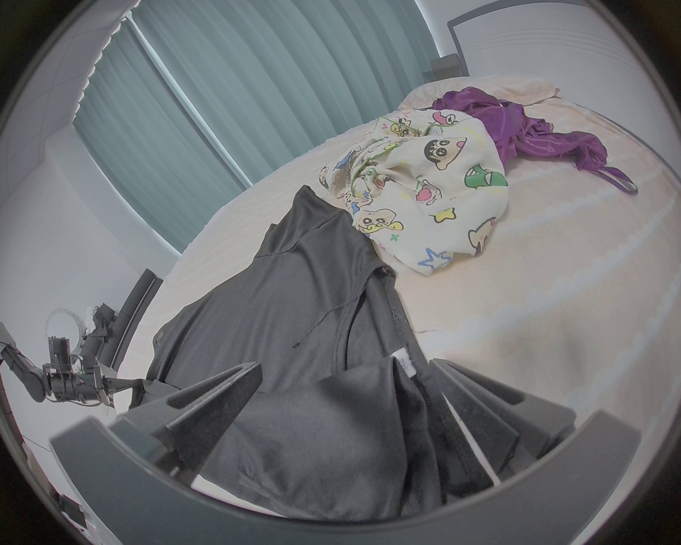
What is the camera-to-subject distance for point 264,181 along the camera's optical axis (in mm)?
1009

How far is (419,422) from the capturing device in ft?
0.274

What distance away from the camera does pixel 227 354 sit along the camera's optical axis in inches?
7.85

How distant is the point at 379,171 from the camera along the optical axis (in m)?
0.223

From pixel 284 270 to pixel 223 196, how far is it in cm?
177.4

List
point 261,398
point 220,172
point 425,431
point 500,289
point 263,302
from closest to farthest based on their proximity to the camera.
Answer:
1. point 425,431
2. point 500,289
3. point 261,398
4. point 263,302
5. point 220,172

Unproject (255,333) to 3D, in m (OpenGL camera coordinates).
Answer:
(-0.101, -0.073, -0.201)

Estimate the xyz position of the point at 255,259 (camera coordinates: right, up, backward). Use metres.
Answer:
(-0.151, 0.023, -0.309)

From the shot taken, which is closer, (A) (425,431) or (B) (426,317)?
(A) (425,431)

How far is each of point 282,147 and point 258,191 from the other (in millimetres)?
689

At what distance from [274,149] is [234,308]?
146.0 cm

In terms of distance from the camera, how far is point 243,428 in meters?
0.124

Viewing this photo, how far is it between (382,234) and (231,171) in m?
1.745

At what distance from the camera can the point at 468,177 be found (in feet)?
0.513

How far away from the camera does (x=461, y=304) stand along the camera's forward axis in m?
0.126

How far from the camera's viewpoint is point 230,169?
4.322ft

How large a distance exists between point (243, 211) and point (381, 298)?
76.7 cm

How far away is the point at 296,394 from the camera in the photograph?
0.130 metres

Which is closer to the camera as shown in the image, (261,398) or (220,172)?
(261,398)

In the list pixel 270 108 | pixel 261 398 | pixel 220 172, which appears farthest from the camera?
pixel 220 172

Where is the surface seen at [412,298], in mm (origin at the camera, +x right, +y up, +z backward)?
(62, -22, -150)

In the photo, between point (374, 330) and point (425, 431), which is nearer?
point (425, 431)

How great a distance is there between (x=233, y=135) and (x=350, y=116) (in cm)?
91.8
